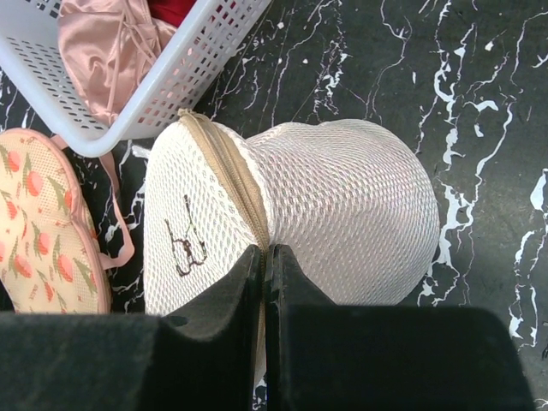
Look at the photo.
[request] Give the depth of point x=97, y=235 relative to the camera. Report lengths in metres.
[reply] 0.447
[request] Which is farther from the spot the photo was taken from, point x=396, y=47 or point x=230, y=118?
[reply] point x=230, y=118
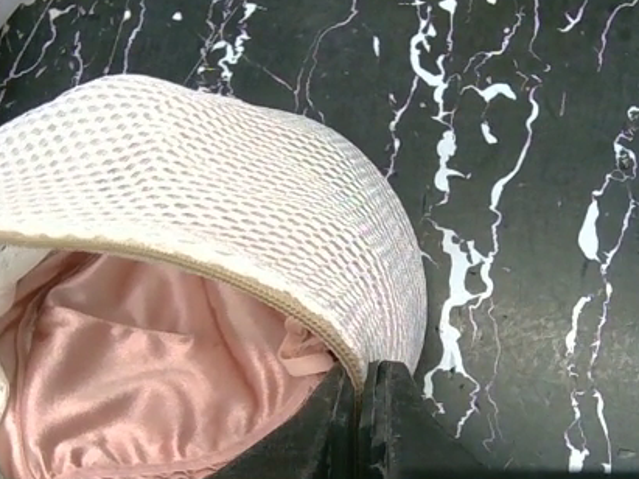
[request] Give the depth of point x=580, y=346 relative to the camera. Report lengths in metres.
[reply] 0.274
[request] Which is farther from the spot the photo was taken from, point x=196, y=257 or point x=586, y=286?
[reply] point x=586, y=286
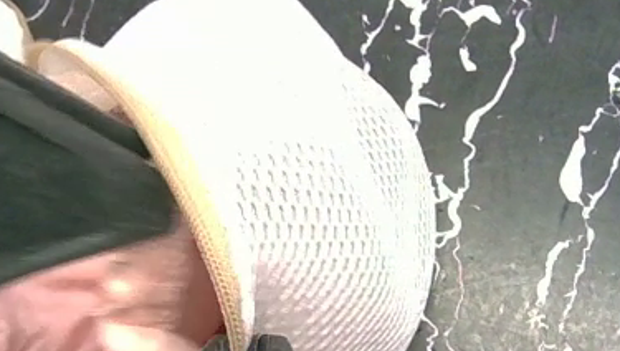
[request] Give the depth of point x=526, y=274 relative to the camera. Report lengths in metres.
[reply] 0.282
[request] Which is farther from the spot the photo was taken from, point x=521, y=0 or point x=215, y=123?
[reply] point x=521, y=0
